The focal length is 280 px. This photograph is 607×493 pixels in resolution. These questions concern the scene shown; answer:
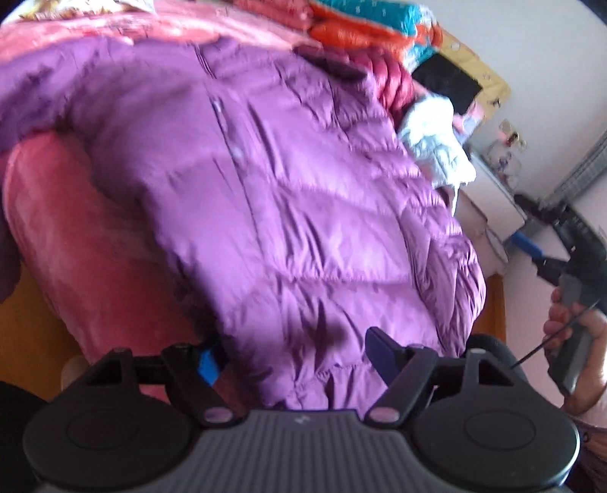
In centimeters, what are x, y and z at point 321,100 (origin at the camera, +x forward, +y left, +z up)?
(39.7, -3.1, 26.6)

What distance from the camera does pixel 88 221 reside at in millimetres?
174

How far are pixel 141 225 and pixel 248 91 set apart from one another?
0.268 m

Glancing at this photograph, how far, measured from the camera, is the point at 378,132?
402 mm

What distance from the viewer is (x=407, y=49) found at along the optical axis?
0.987 m

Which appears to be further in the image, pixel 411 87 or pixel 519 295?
pixel 519 295

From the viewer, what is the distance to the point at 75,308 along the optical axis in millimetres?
169

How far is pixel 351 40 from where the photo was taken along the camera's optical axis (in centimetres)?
106.2

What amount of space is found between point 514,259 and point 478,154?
702 millimetres

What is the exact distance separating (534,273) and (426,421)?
5.725ft

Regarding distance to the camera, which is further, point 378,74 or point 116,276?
point 378,74

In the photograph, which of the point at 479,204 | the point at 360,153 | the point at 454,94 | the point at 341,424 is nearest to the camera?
the point at 341,424

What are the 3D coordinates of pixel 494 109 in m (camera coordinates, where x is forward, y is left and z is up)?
(1.200, -1.152, 0.941)

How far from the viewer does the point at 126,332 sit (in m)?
0.165

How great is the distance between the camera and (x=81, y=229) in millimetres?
171

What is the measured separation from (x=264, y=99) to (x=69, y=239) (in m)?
0.304

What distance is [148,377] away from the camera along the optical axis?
8.4cm

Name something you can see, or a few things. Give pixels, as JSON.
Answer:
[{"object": "bed", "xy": [57, 235]}]
